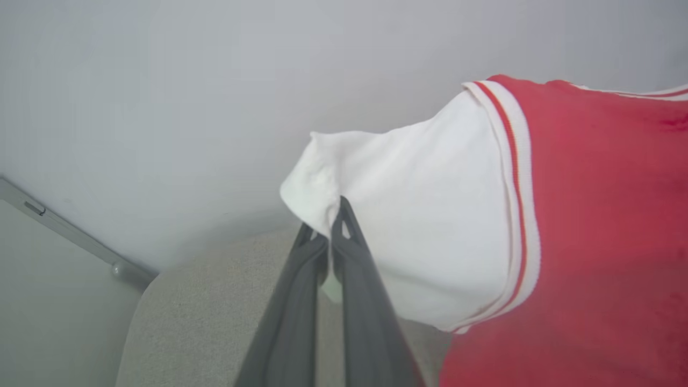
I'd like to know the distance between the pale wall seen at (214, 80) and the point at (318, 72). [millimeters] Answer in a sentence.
The straight-line distance between the pale wall seen at (214, 80) and the point at (318, 72) is 154 millimeters.

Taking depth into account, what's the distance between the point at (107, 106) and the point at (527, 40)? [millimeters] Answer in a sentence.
The point at (527, 40) lies at a distance from the point at (107, 106) of about 662 millimeters.

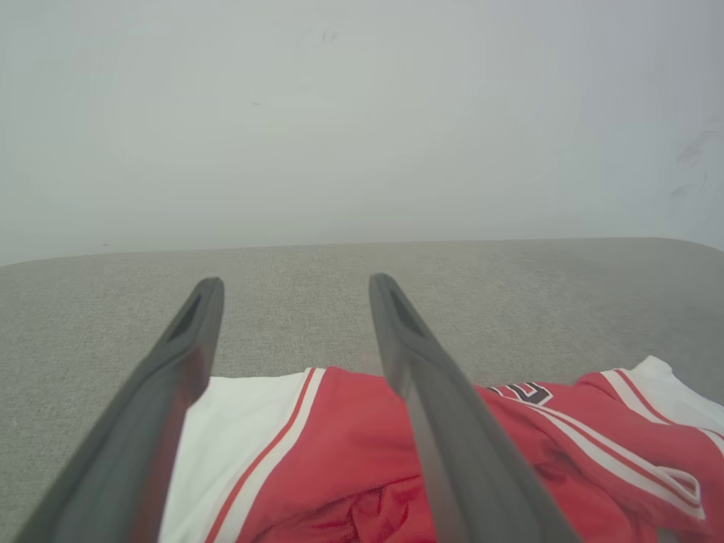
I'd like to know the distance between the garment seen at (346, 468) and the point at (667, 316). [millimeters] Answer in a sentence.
The straight-line distance between the garment seen at (346, 468) and the point at (667, 316) is 392 millimeters.

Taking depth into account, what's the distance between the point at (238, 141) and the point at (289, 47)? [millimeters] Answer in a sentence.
The point at (289, 47) lies at a distance from the point at (238, 141) of about 153 millimeters.

